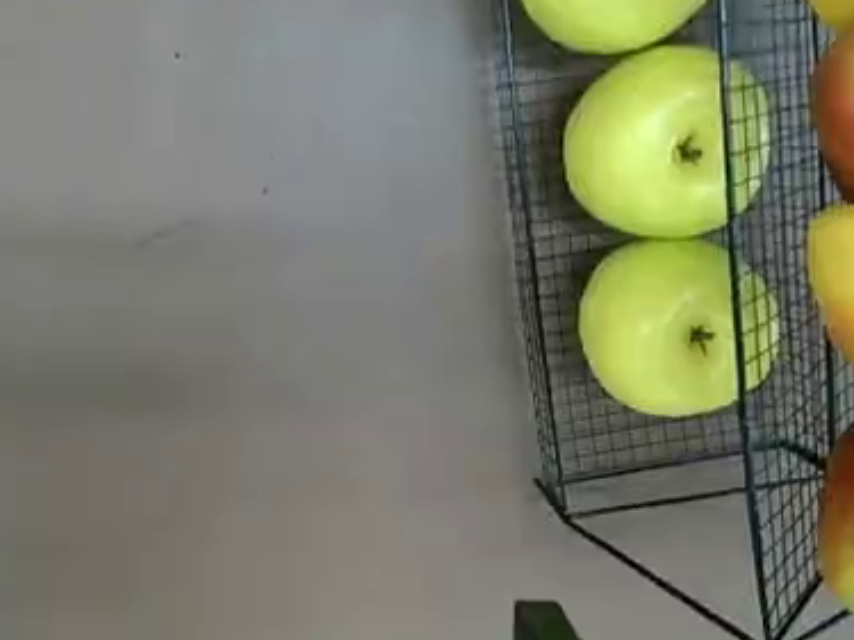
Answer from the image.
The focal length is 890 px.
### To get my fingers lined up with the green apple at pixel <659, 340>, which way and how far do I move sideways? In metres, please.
right by 0.206 metres

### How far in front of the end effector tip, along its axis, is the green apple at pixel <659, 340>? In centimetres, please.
34.9 centimetres

